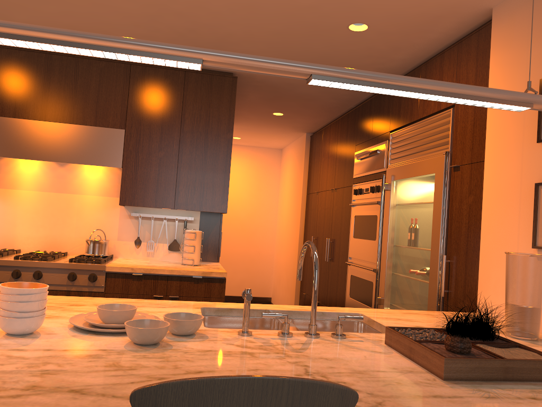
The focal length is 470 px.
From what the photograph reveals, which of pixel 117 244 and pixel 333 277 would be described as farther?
pixel 333 277

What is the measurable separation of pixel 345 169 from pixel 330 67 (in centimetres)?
335

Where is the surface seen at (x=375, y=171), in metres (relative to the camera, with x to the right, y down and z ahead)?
(0.92, -0.28, 4.12)

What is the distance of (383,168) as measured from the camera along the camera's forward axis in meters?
3.96

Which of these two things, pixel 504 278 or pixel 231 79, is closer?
pixel 504 278

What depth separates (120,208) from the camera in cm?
412

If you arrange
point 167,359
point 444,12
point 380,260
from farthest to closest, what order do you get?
point 380,260, point 444,12, point 167,359

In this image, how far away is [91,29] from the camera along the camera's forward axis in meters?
3.33

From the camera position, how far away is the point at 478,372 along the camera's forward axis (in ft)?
4.30

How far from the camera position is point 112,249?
4102 mm

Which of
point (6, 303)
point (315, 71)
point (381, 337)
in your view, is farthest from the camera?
point (381, 337)

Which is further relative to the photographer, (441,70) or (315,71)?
(441,70)

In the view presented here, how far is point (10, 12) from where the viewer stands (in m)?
3.14

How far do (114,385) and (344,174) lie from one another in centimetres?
409

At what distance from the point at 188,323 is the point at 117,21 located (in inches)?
94.9

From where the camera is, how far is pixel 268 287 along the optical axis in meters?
7.91

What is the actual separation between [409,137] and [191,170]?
1.77 m

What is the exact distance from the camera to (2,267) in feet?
10.9

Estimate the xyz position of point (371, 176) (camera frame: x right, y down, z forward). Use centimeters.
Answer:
(91, -24, 421)

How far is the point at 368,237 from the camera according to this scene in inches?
164

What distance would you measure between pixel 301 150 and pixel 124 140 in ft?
10.7

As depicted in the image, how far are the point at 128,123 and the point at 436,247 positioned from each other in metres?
2.57

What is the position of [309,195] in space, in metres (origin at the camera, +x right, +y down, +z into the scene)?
(0.51, -0.11, 6.27)
